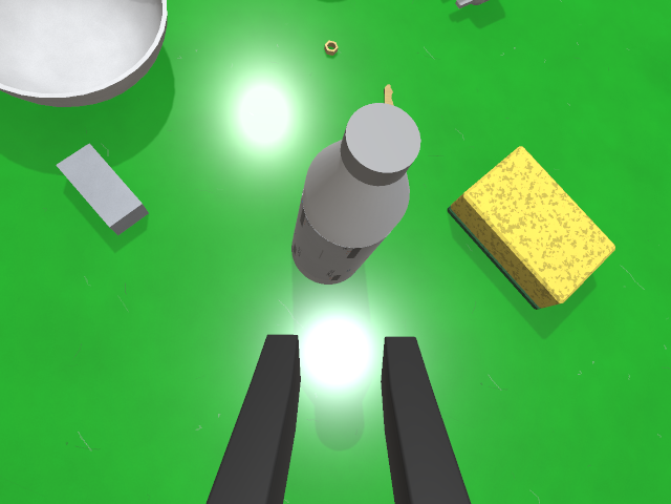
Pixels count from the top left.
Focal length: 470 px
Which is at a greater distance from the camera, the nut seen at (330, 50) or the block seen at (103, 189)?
I'd go with the nut.
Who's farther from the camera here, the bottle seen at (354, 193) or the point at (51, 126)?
My answer is the point at (51, 126).
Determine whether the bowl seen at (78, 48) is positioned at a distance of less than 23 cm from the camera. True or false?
False.
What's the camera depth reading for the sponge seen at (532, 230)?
I'd say 33.2 cm.
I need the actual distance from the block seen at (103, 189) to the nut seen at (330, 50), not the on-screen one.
Straight line: 20.5 cm.
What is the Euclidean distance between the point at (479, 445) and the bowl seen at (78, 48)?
About 40.6 cm apart.
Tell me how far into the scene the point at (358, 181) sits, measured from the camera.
Maybe 19.5 cm.
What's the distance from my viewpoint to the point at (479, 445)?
Its depth is about 32.1 cm.
